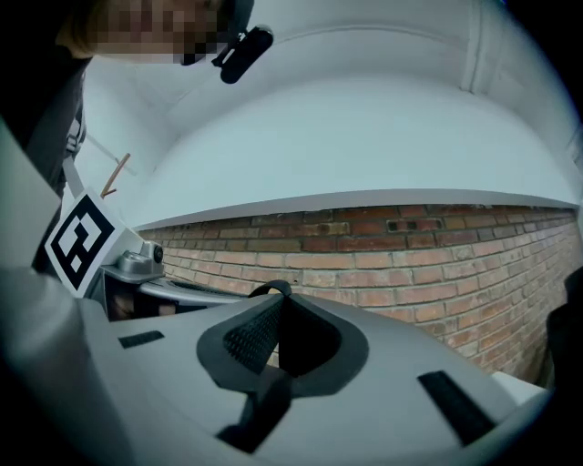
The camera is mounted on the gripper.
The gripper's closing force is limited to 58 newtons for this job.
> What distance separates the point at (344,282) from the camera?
~40.1 cm
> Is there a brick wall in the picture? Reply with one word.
Yes
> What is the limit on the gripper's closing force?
The closing force is limited to 58 newtons.
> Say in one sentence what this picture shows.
A wide-angle view shows a pale grey surface with a dark-rimmed opening, in front of a brick wall, with a person partly in view at the upper left.
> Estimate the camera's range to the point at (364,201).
~40.0 cm
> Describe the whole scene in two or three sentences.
A fisheye view looks across a pale grey surface with a dark opening in the middle and black strips on either side. On the left is a white panel with a black square marker pattern, and above it a person with a pixelated face leans into view. Behind are a reddish-brown brick wall and a large white area above it.
